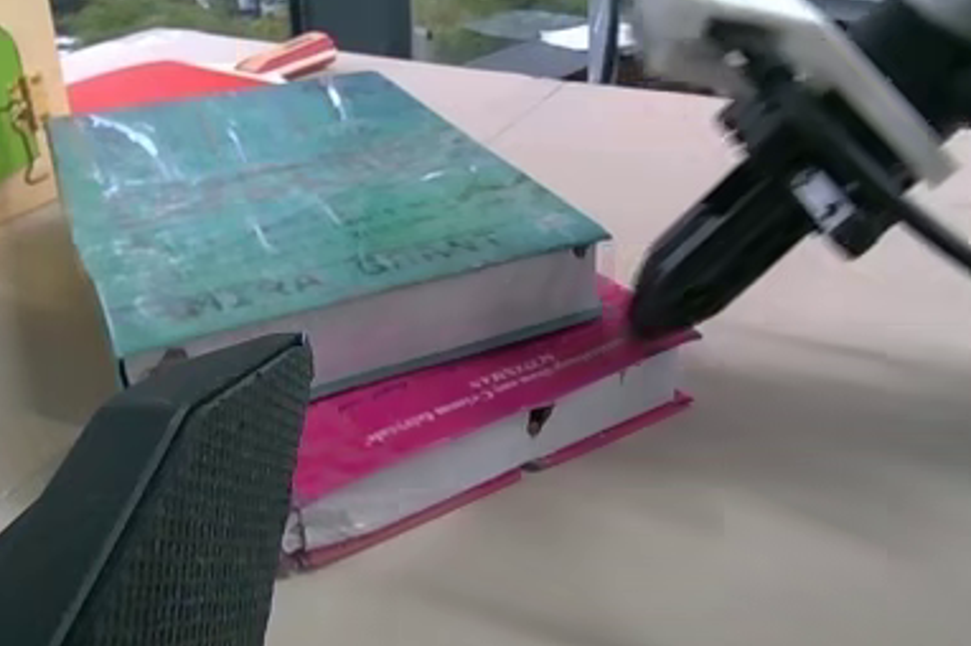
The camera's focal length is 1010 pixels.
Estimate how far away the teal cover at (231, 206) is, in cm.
40.2
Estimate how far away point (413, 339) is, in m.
0.329
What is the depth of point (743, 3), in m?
0.294
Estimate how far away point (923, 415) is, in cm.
35.7
